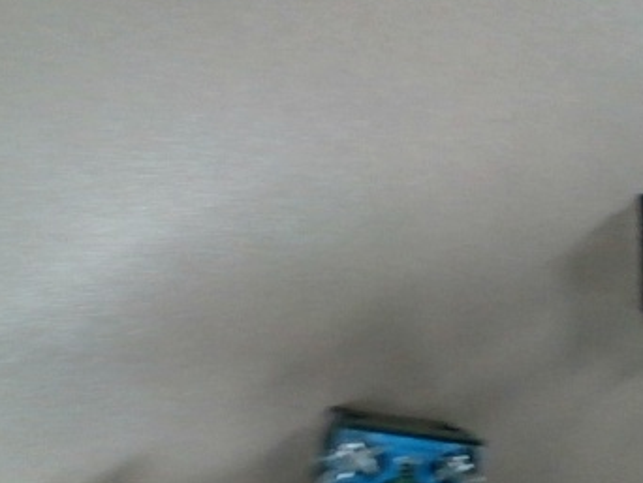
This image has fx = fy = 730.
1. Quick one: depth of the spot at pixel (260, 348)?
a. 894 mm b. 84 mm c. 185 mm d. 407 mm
c.
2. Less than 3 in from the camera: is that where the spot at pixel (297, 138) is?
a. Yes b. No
b.
